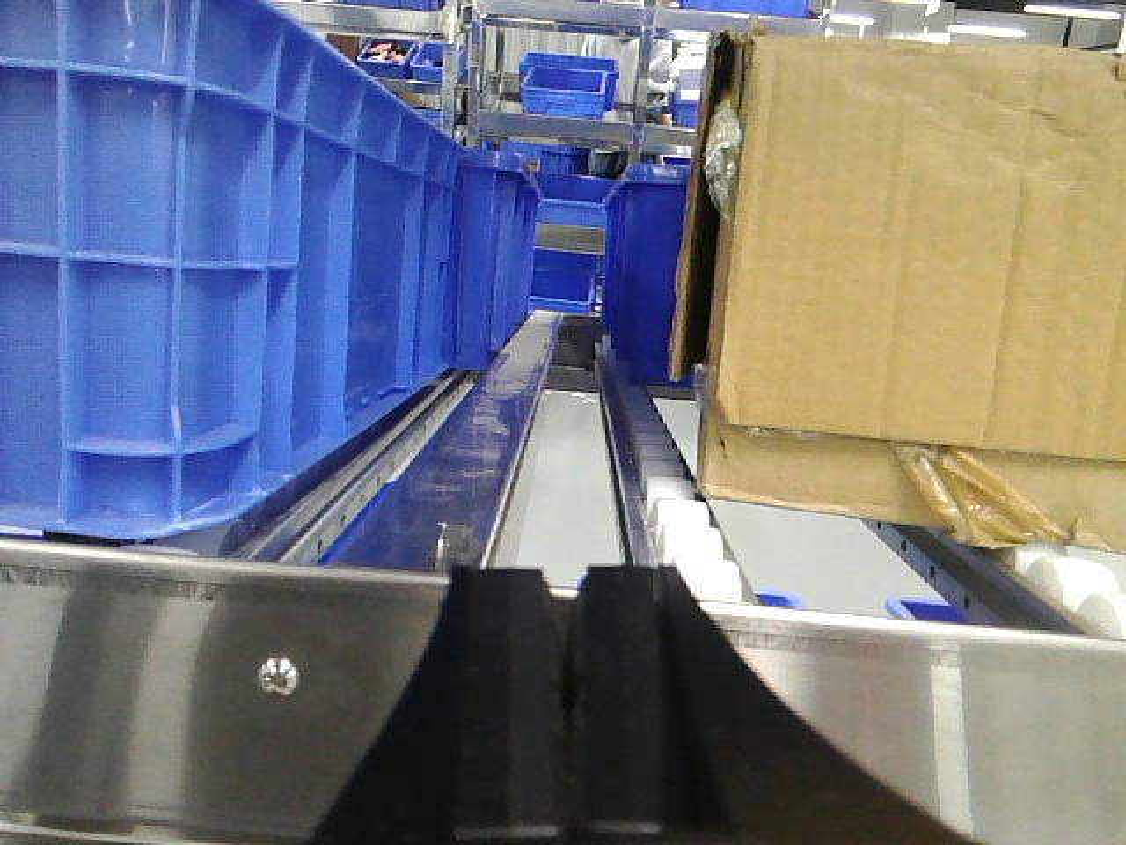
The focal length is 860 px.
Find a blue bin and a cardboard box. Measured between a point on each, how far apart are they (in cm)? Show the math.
Blue bin: pixel (646, 198), depth ≈ 67.0 cm
Cardboard box: pixel (908, 286), depth ≈ 34.7 cm
Offset across the image ≈ 13.2 cm
Depth offset = 67.0 - 34.7 = 32.3 cm
Straight-line distance = sqrt(offset across the image^2 + depth offset^2) = sqrt(13.2^2 + 32.3^2) = 34.9 cm
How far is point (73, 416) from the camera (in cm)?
24.8
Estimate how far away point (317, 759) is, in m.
0.191
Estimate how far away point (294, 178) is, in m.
0.298
